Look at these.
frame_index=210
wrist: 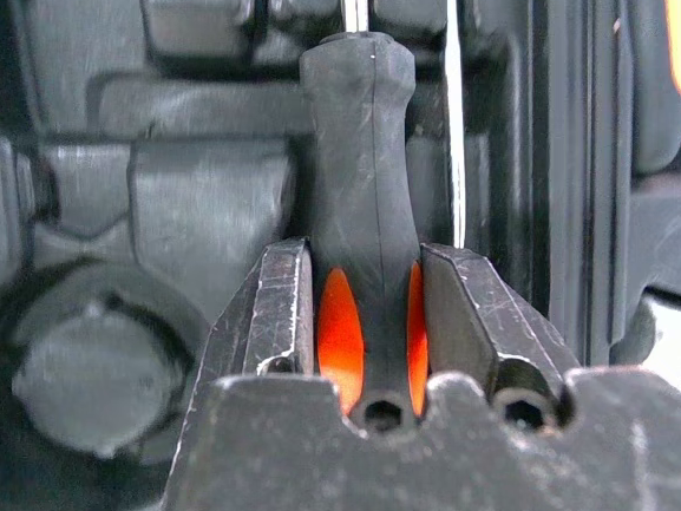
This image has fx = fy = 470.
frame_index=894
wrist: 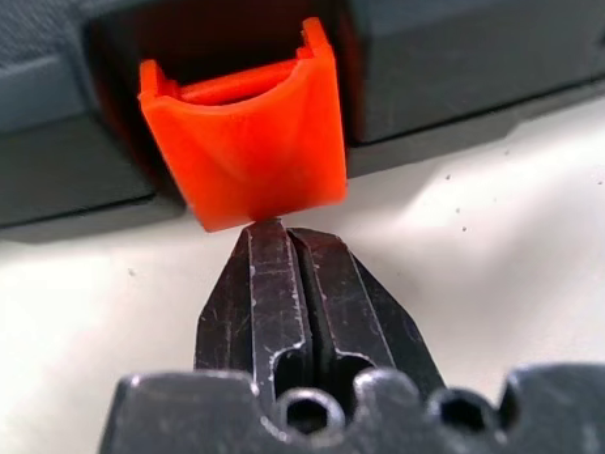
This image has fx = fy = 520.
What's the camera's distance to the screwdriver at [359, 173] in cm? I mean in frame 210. 9.0 cm.
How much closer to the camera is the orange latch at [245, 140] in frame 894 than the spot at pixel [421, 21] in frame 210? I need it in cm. 3.0 cm.
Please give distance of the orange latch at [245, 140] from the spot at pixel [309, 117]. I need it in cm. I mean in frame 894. 0.9 cm.
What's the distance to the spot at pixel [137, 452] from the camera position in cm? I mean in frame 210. 9.7 cm.
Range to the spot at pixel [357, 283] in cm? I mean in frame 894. 7.6 cm.
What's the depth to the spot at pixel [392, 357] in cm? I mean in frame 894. 6.5 cm.
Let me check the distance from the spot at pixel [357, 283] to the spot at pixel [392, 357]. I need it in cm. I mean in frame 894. 1.4 cm.
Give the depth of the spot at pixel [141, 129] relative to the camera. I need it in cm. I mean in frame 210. 9.5 cm.
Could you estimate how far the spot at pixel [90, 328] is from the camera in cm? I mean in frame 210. 9.1 cm.
